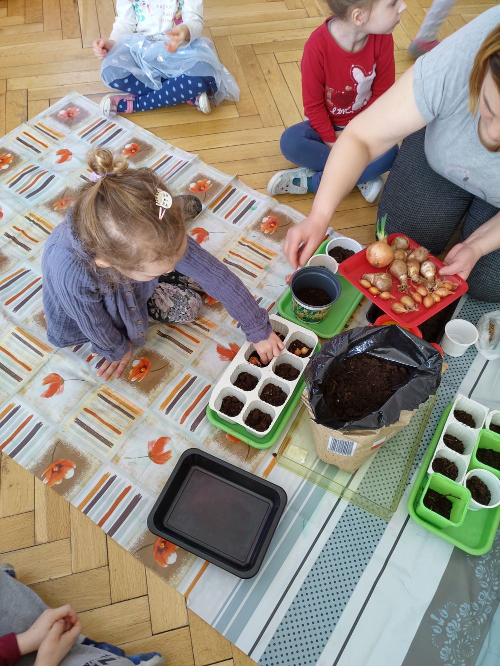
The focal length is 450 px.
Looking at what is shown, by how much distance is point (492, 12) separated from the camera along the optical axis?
35.9 inches

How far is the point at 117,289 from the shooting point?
985 mm

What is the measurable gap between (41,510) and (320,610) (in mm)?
678

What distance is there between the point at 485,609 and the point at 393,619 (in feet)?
0.65

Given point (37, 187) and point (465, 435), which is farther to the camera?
point (37, 187)

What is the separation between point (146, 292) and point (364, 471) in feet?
2.25

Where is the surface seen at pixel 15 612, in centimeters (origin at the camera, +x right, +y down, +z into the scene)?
(-47, 56, 90)

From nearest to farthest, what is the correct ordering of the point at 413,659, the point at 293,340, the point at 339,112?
the point at 413,659 < the point at 293,340 < the point at 339,112

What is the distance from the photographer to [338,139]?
3.52ft

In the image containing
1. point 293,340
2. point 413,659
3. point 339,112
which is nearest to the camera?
point 413,659

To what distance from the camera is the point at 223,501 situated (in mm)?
1075

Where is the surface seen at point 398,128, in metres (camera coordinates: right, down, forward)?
(0.34, -0.47, 1.04)

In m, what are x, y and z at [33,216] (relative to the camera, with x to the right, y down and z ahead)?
(-0.71, -0.38, 1.47)

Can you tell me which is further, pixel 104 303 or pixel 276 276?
pixel 276 276

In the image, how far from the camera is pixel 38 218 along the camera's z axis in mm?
1468

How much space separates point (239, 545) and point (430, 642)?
440 millimetres

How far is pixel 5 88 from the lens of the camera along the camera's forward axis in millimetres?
1770

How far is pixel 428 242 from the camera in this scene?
136cm

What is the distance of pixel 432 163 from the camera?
47.2 inches

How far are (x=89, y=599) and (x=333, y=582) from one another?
534 mm

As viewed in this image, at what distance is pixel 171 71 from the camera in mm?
1661

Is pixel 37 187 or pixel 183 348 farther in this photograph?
pixel 37 187

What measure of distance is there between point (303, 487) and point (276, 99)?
58.8 inches
